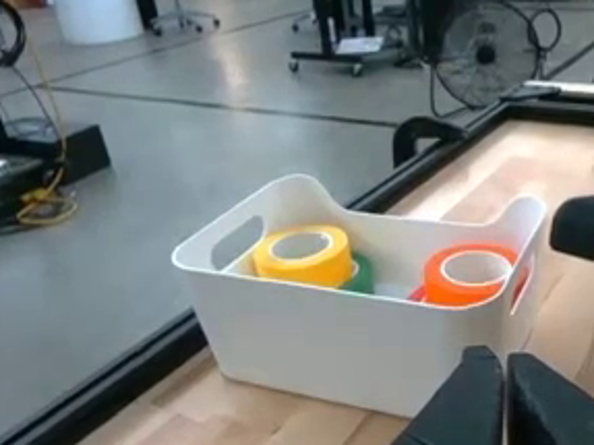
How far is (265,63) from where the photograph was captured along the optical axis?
4.841 meters

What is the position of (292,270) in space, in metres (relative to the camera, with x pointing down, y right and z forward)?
(0.030, -0.001, 0.425)

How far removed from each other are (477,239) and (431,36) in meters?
4.328

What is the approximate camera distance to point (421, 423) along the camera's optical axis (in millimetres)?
77

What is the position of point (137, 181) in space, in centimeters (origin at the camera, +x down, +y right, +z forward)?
(-18.0, -68.9, 324.7)

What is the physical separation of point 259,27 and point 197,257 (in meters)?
5.416

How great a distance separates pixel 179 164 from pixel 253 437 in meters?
3.068

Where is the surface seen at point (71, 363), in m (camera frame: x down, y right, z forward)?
(0.395, -0.609, 2.006)

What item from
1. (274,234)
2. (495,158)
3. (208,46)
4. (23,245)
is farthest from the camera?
(208,46)

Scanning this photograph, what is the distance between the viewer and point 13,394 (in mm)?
1920

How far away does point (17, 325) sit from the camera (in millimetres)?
2251

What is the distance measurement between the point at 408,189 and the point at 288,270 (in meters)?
0.247

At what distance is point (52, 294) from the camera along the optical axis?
94.54 inches

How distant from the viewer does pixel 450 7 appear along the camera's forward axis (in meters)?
4.445

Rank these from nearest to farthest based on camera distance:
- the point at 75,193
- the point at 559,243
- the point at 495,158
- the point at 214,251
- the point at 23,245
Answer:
the point at 559,243 < the point at 214,251 < the point at 495,158 < the point at 23,245 < the point at 75,193

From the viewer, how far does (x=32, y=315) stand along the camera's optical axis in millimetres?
2292

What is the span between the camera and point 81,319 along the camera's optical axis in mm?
2214

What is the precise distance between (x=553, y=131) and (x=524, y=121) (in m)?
0.051

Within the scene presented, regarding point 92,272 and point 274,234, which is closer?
point 274,234

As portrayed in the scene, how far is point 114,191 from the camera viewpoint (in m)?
3.180

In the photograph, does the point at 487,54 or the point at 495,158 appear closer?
the point at 495,158

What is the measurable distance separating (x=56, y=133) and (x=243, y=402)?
3245 mm

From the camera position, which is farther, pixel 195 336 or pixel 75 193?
pixel 75 193
